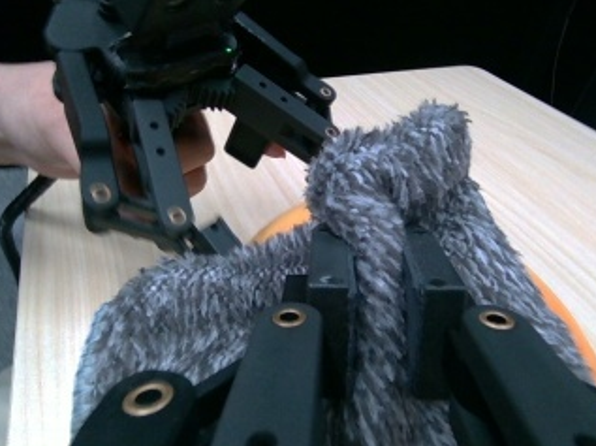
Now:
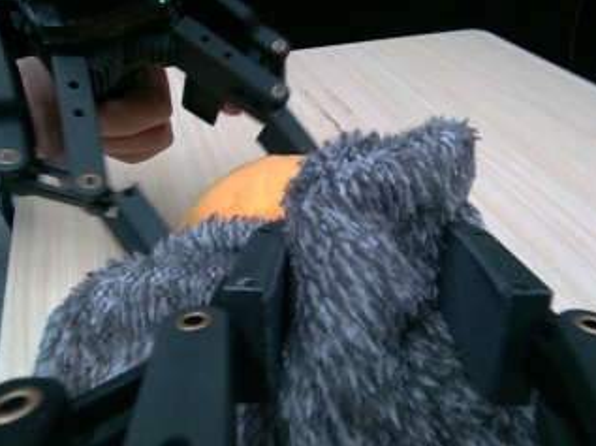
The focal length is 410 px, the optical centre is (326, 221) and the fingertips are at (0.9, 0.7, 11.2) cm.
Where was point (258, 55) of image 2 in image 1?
[305, 100]
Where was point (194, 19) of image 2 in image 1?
[252, 67]
